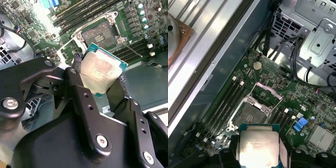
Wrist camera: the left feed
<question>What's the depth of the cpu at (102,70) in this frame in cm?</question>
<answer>14.2 centimeters</answer>
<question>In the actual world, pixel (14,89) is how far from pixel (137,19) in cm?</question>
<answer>27.0 centimeters</answer>
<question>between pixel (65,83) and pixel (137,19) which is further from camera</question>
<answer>pixel (137,19)</answer>
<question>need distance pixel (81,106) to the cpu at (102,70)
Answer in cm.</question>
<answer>7.3 centimeters</answer>
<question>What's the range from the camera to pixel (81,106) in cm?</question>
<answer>7.6 centimeters</answer>
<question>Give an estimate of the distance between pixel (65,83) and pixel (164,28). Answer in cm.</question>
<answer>26.6 centimeters</answer>
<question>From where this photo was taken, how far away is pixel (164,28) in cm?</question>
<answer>27.3 centimeters</answer>
